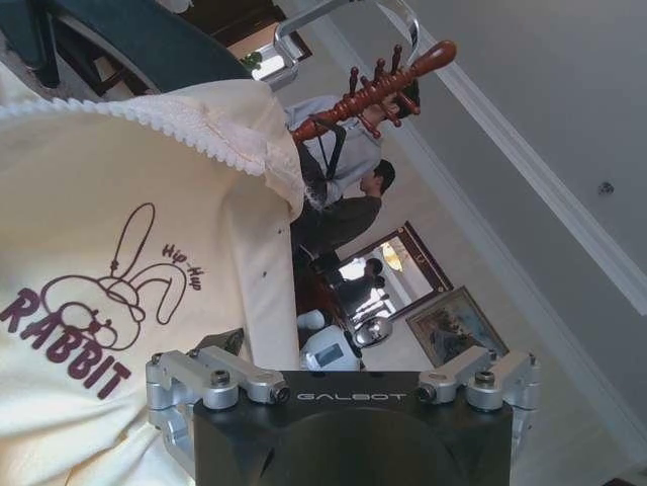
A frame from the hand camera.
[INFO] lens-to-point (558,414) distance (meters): 3.12
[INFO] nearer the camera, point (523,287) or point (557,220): point (557,220)
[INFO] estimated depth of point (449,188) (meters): 3.85
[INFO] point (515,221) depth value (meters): 3.18
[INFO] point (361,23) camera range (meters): 3.89
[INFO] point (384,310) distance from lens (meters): 3.55
